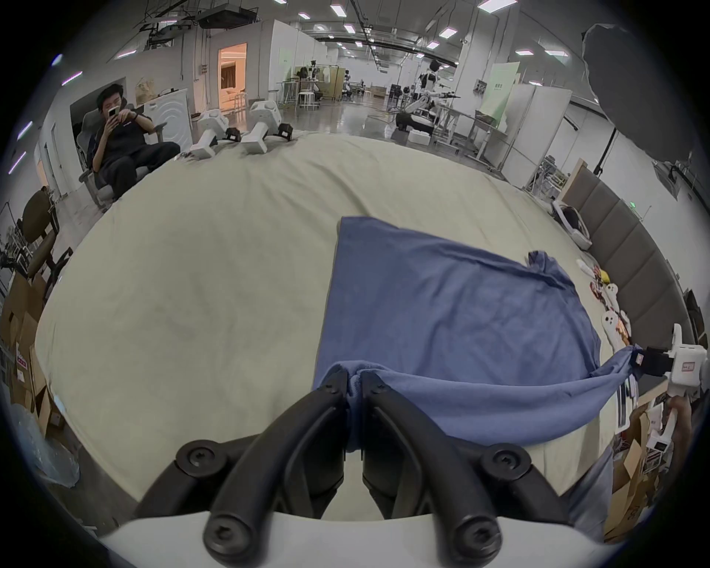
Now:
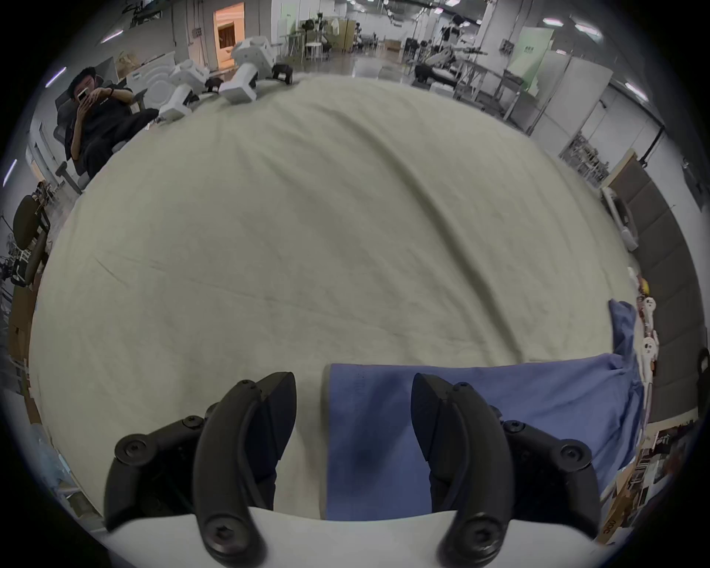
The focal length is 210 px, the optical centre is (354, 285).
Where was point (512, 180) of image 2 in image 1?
[447, 204]
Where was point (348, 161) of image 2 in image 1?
[333, 198]
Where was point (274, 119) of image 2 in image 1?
[286, 171]
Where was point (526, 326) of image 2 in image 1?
[443, 277]
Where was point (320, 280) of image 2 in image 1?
[319, 249]
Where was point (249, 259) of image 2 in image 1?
[282, 241]
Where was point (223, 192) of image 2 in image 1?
[262, 211]
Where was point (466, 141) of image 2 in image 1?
[416, 182]
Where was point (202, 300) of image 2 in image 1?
[255, 257]
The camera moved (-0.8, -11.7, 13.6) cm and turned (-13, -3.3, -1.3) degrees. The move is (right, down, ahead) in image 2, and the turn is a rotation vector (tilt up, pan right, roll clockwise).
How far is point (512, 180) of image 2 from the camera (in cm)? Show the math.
Match in image 1: (447, 204)
Lens distortion: too large to triangulate
Depth: about 26.8 cm
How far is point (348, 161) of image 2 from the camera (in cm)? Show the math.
Match in image 1: (333, 198)
Lens distortion: too large to triangulate
Depth: about 21.7 cm
